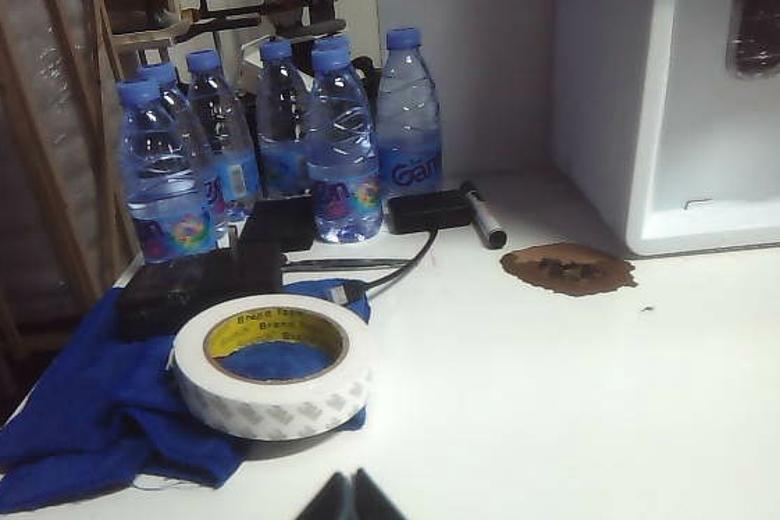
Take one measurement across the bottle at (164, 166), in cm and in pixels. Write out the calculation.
True size ≈ 5.7 cm
Opposite edges: (121, 177), (190, 160)
Size in pixels = √((190 - 121)² + (177 - 160)²) = 71 px
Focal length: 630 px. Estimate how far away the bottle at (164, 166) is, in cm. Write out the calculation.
Depth = focal length × true size / size in pixels = 630 × 5.7 / 71 = 50.6 cm
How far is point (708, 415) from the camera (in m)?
0.34
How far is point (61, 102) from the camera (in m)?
1.84
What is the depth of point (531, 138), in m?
0.68
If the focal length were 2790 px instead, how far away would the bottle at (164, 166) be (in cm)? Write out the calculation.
Depth = focal length × true size / size in pixels = 2790 × 5.7 / 71 = 224.0 cm
